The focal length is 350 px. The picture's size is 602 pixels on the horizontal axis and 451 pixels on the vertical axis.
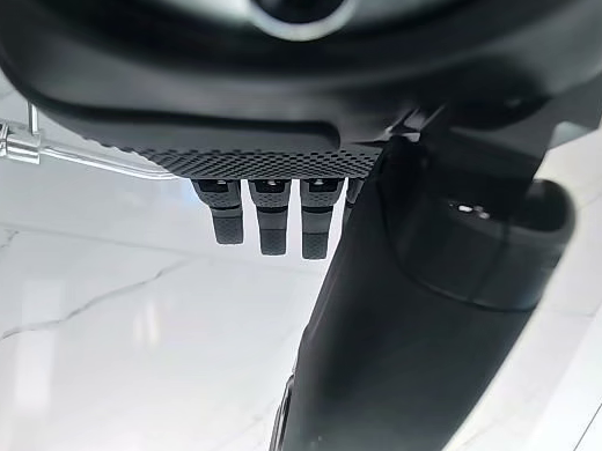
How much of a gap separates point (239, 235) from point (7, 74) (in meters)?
0.13

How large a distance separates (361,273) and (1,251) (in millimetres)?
637

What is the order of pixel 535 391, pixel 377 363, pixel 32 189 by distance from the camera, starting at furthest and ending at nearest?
pixel 535 391
pixel 32 189
pixel 377 363

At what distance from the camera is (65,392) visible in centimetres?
61.2

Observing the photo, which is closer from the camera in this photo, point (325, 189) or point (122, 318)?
point (325, 189)

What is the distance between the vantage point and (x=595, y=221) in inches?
33.01

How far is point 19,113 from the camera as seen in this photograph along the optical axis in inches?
18.80

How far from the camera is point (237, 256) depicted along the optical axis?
2.246ft

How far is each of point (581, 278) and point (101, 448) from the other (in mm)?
1166

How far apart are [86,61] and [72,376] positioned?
0.73 metres

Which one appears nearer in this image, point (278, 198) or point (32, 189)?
point (278, 198)

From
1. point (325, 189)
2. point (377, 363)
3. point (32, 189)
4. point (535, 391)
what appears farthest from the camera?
point (535, 391)

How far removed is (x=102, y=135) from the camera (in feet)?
0.22

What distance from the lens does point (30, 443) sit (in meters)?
0.61

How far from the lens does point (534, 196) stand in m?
0.05

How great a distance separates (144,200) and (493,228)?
0.60 metres

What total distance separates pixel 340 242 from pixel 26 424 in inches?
31.50

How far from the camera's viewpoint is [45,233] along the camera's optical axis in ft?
1.75

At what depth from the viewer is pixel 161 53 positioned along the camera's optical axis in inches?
2.10

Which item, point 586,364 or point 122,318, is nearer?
point 122,318

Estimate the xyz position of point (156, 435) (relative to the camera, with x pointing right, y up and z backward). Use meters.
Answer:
(-0.306, -0.446, -0.720)

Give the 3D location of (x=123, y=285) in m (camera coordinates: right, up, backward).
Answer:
(-0.310, -0.105, -0.605)

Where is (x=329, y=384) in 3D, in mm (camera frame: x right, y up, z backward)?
(6, -35, -76)
